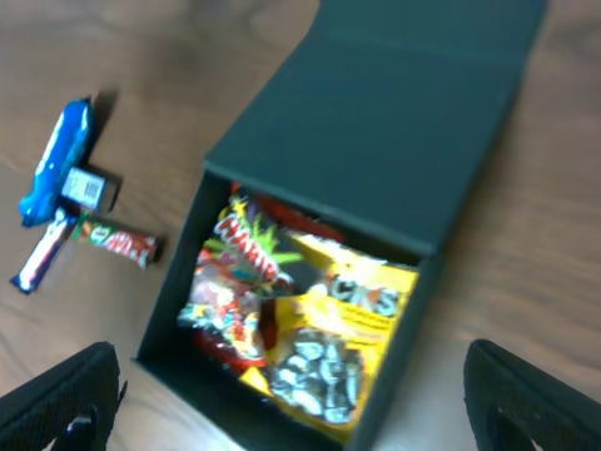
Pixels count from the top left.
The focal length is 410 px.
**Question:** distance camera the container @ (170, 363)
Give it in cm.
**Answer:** Estimated at 36.2 cm.

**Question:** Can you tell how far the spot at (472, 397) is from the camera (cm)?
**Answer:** Roughly 9.1 cm.

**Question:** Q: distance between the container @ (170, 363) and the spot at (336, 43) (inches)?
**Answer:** approx 13.2 in

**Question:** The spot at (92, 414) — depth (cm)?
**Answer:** Looks like 8.5 cm.

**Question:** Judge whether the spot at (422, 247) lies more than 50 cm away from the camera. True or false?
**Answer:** False.

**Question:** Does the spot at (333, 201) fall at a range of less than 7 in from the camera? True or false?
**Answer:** False.

